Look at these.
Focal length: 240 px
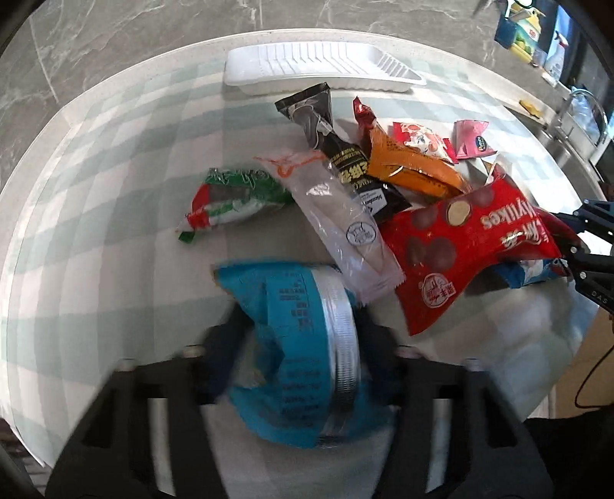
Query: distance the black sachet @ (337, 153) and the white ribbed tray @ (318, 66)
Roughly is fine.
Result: 28 centimetres
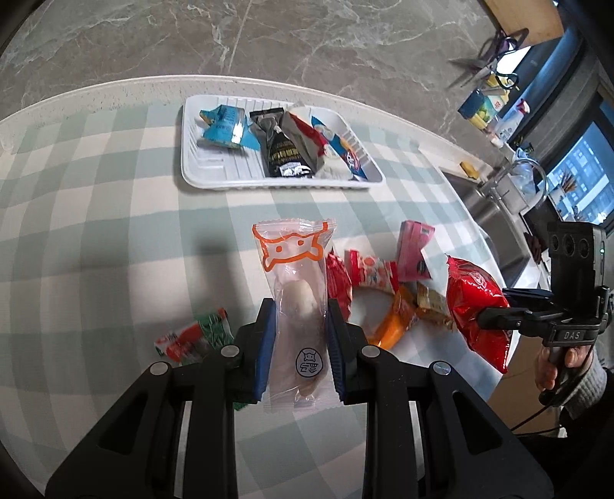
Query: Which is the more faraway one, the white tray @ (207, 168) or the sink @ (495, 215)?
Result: the sink
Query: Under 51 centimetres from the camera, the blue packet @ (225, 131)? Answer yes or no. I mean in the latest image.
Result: yes
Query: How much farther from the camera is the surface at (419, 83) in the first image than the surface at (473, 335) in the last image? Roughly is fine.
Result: 9 centimetres
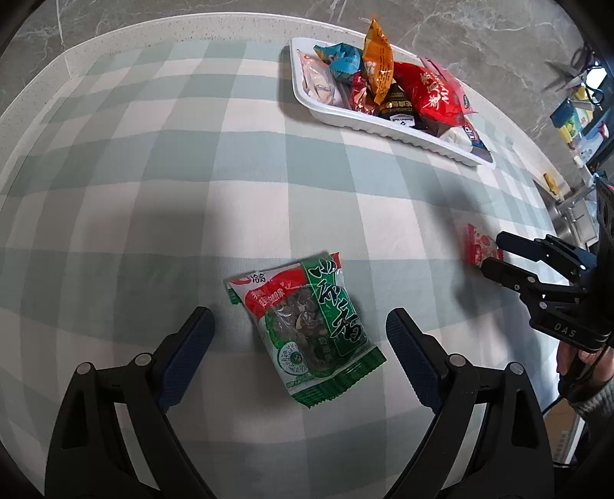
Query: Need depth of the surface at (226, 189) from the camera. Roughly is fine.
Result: 15 centimetres
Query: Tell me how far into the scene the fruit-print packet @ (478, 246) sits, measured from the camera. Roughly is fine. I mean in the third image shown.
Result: 17 centimetres
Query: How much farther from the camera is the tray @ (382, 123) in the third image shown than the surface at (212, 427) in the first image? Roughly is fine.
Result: 9 centimetres
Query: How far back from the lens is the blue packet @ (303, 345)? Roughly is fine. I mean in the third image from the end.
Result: 7 centimetres
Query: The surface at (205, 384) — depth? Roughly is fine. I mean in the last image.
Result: 10 centimetres
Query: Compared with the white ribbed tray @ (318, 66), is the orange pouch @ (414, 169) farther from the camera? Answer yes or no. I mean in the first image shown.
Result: no
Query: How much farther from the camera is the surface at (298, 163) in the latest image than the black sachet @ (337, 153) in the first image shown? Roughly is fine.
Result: 3 centimetres
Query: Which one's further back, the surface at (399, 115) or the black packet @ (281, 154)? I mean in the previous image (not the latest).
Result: the surface at (399, 115)
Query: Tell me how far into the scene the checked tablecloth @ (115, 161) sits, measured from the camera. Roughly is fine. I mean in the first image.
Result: 19 centimetres
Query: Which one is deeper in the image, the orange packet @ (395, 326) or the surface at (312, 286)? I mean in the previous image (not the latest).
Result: the orange packet @ (395, 326)
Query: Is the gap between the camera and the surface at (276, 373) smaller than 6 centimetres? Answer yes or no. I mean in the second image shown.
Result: no
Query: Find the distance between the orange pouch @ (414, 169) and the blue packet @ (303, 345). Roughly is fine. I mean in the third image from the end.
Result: 14 centimetres
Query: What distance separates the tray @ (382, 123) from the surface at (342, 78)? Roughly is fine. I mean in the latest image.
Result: 9 centimetres
